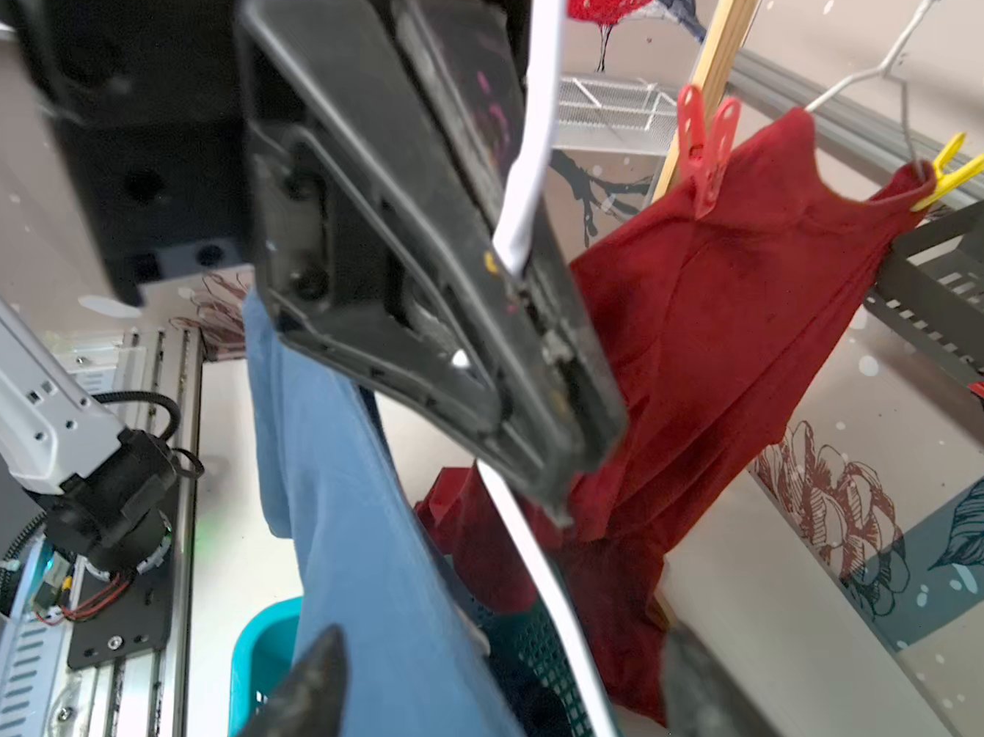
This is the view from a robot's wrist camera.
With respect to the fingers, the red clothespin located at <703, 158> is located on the right.
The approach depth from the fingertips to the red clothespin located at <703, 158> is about 7 in.
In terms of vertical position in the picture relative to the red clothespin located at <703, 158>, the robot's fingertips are further down.
